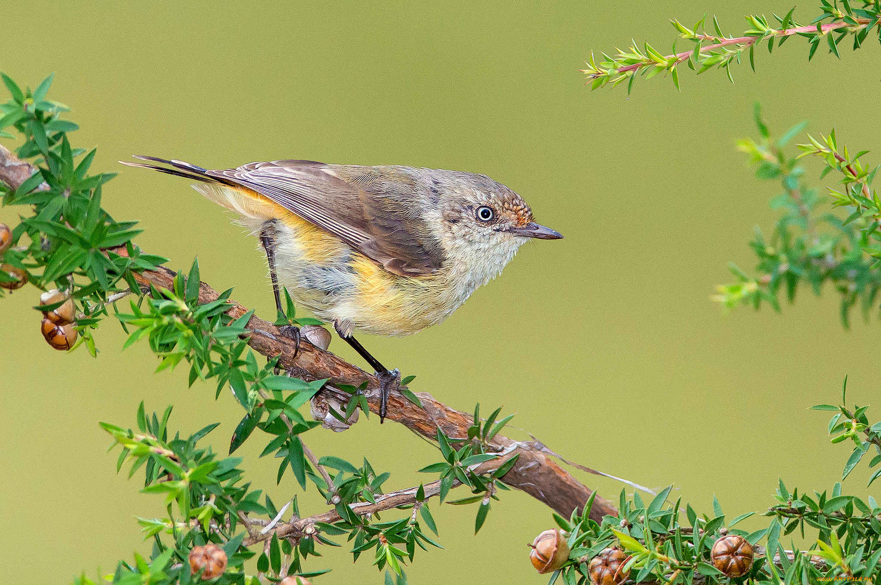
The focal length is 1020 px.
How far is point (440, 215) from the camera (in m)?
0.21
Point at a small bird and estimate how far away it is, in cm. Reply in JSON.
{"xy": [370, 239], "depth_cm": 19.5}
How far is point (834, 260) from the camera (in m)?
0.15
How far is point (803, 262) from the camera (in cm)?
15.0
